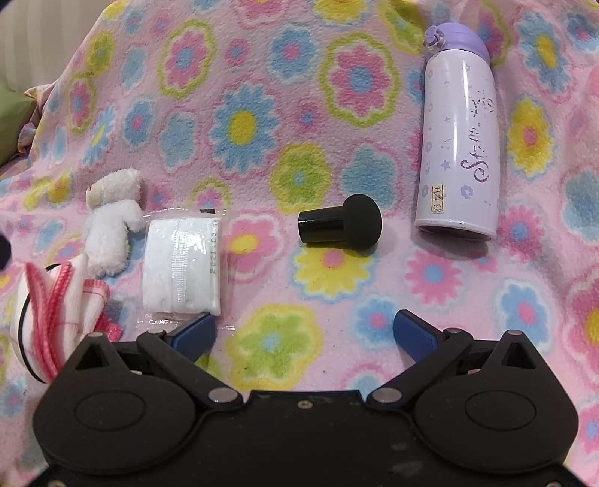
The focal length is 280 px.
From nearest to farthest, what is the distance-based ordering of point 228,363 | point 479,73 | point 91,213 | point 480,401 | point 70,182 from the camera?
point 480,401 → point 228,363 → point 479,73 → point 91,213 → point 70,182

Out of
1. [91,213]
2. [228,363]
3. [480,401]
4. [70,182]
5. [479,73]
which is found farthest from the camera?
[70,182]

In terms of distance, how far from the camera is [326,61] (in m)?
0.191

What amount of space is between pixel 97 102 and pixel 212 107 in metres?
0.178

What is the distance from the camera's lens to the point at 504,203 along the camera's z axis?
0.176 metres

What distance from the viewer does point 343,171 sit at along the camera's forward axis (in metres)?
0.216

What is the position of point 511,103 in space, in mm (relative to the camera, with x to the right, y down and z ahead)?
(170, -120, 162)

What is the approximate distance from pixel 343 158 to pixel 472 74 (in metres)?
0.128

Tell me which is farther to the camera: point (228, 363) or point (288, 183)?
point (288, 183)

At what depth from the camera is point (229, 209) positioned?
23.1cm

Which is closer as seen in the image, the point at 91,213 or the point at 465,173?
the point at 465,173

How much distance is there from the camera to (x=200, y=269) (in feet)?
0.493

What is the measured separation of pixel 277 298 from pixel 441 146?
0.487 ft

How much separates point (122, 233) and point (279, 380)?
6.77 inches

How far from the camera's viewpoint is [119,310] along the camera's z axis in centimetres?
15.7

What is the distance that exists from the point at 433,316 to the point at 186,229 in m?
0.155

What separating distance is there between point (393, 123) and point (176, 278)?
0.638 feet

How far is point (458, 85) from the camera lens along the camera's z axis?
0.160 metres

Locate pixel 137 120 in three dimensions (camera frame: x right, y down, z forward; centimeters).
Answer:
(-17.4, -13.1, 22.6)

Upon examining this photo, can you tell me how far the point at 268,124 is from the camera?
214 millimetres

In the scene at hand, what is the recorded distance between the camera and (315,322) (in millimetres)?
150

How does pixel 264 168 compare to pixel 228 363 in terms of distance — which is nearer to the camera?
pixel 228 363

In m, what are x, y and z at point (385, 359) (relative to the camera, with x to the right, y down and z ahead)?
(0.039, 0.056, 0.129)
